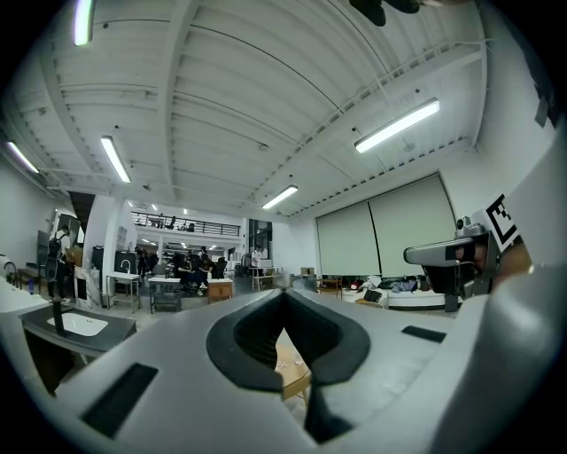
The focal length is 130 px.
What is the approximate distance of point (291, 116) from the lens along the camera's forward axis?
137.3 centimetres

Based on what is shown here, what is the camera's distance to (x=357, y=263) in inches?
122.41

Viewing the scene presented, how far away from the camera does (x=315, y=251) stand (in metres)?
4.045

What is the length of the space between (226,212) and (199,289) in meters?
2.353

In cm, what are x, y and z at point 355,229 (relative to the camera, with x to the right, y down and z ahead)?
(195.8, 10.4, 326.8)

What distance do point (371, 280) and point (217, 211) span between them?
172.91 inches

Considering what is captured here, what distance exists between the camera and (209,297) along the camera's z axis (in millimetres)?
2808

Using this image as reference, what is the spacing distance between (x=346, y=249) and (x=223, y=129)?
12.271 ft

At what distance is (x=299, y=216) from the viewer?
472.7 cm

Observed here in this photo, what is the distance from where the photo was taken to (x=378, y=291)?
2226 mm

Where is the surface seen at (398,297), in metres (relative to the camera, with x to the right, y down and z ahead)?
(2.374, 1.473, 2.010)

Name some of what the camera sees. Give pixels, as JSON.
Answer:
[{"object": "table", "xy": [287, 369]}]

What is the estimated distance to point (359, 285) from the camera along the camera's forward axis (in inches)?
114.48

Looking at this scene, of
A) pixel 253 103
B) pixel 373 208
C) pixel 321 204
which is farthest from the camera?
pixel 321 204

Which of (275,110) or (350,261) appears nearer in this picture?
(275,110)

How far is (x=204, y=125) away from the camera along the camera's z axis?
1.349m

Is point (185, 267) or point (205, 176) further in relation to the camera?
point (185, 267)

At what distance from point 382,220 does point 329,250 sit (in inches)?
67.42
